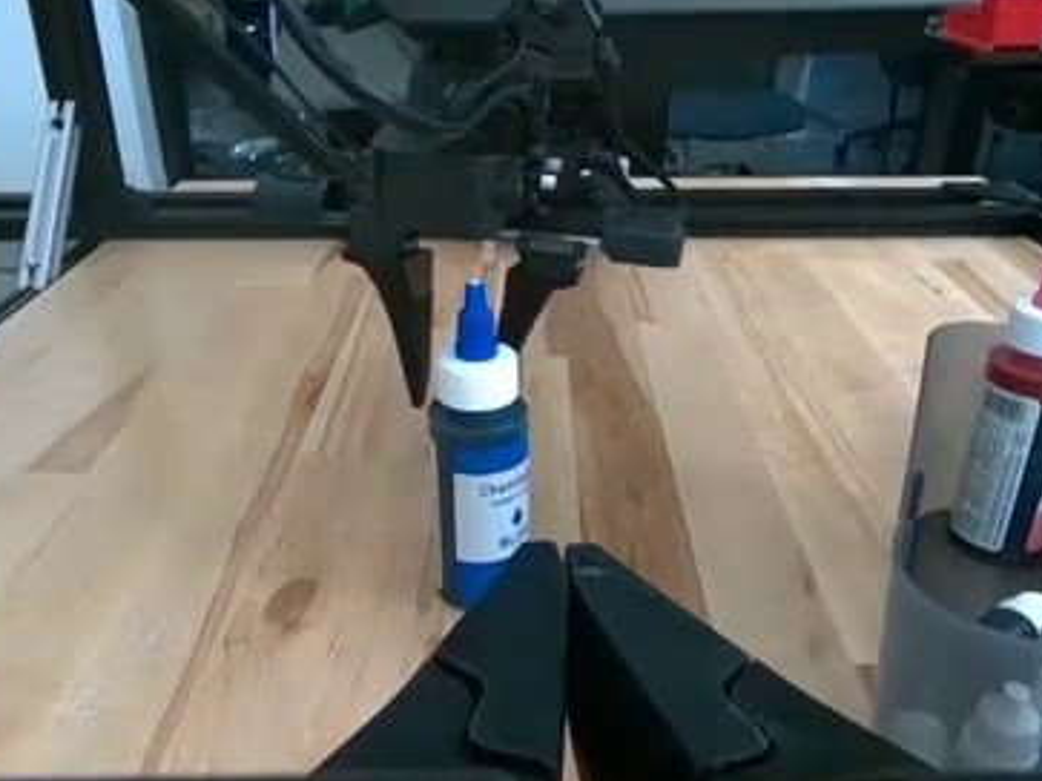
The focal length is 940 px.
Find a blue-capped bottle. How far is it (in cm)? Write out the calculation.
Pixel: (472, 478)
Opposite edges: (435, 443), (530, 436)
Apparent span = sqrt((530 - 435)**2 + (443 - 436)**2) = 95 px
Actual span ~ 3.2 cm
Depth = focal length * actual span / apparent span = 940 * 3.2 / 95 = 31.7 cm
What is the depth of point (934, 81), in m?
2.553
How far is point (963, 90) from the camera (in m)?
2.496
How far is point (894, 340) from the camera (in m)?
0.548
